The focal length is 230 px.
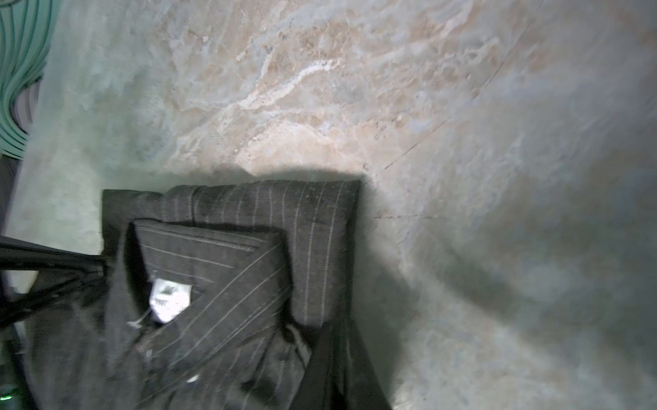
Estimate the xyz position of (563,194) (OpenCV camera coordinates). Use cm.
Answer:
(10.6, -0.3, 10.8)

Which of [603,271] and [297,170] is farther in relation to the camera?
[297,170]

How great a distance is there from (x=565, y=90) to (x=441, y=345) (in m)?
0.134

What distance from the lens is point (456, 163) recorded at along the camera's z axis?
12.6 centimetres

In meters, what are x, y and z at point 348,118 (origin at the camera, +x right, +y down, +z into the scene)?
(0.008, -0.053, 0.154)

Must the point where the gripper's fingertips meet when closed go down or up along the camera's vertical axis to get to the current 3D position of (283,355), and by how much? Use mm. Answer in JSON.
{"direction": "down", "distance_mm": 33}

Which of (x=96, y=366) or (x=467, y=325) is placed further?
(x=96, y=366)

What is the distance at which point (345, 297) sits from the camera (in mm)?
130

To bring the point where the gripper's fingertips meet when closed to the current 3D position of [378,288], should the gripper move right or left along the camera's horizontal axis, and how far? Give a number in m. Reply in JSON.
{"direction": "right", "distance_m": 0.027}

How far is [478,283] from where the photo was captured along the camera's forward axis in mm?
119

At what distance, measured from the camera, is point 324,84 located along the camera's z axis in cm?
16.3

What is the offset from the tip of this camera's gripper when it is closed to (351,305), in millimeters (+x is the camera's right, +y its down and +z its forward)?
(11, 11, 52)

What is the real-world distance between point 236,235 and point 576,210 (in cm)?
17.6

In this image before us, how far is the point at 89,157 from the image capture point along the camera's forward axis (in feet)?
0.993

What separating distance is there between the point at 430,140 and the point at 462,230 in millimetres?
50

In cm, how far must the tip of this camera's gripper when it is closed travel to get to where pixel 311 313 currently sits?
3.6

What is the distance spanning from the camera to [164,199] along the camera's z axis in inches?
6.84

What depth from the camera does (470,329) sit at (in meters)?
0.120

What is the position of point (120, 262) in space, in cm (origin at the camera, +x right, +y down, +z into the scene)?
(-17.1, 4.5, 18.2)

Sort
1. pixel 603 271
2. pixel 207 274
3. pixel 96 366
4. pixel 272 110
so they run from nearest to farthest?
pixel 603 271 < pixel 207 274 < pixel 272 110 < pixel 96 366

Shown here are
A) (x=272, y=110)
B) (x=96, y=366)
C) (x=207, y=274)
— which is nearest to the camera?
(x=207, y=274)

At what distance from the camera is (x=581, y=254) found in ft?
0.341

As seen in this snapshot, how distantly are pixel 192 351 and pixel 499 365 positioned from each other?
18.4 cm

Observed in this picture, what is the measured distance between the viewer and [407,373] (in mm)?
131

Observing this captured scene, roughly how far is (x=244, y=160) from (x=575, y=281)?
0.214 meters

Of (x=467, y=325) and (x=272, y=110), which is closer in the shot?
(x=467, y=325)

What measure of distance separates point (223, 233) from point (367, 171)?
100 millimetres
